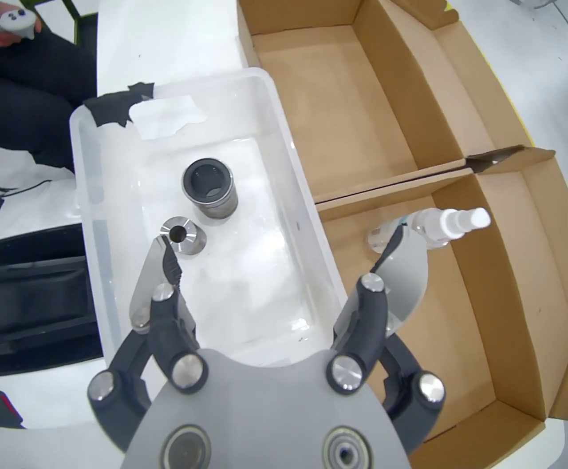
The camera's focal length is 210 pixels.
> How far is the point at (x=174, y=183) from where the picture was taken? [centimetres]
27.9 cm.
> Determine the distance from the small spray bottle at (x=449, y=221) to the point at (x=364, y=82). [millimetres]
280 mm.
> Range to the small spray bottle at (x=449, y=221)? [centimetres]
16.9 cm.
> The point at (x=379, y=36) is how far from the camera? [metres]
0.308 m.
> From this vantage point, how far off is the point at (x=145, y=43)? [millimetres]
319 mm.
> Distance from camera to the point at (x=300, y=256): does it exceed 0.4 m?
No.
